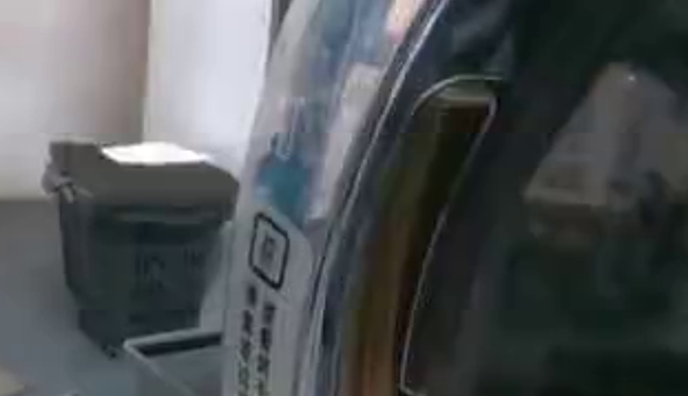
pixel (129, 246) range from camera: 1.54 m.
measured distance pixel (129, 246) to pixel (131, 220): 0.06 m.
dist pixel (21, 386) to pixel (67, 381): 0.10 m.
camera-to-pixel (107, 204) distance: 1.49 m.
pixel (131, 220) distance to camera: 1.52 m.
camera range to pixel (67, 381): 1.43 m.
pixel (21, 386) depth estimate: 1.38 m.
